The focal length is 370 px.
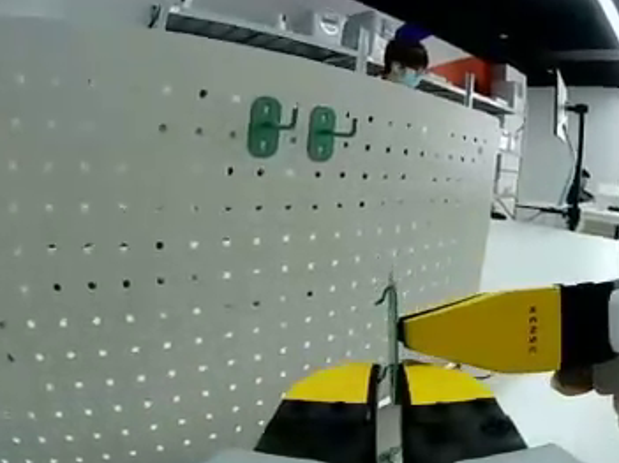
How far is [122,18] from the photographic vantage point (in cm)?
207.0

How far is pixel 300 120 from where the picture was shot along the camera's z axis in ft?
0.926

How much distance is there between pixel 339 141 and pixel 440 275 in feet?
0.740

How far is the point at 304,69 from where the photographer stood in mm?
272

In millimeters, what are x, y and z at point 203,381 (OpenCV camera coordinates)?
(-91, 123, 283)

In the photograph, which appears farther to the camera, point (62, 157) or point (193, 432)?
point (193, 432)

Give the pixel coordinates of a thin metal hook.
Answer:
(392,317)

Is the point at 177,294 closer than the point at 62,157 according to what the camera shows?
No

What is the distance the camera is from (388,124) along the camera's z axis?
1.102 ft

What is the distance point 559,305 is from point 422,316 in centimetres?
4.3

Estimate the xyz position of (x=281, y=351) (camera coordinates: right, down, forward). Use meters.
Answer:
(-0.028, 0.106, 0.321)

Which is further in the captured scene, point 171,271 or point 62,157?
point 171,271

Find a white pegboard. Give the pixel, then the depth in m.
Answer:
[96, 266], 0.221 m

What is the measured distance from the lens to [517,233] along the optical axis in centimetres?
154.3

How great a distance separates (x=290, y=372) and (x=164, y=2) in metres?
2.148

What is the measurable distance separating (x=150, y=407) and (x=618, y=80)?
6.106 m

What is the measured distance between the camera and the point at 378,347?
15.61 inches

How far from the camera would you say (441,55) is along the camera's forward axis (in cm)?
379.3

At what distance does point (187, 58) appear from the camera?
8.74 inches
